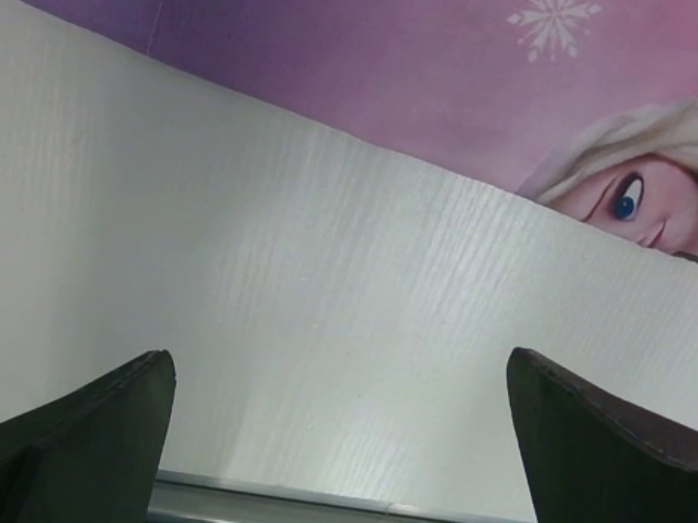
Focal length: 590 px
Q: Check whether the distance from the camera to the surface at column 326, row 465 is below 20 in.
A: Yes
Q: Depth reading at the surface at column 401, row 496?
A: 12.6 in
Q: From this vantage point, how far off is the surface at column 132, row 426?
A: 4.6 in
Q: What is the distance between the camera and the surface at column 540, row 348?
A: 11.3 in
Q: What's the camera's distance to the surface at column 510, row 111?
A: 9.2 in
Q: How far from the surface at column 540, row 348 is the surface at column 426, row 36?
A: 6.2 in
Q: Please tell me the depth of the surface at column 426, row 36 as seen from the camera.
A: 8.7 in
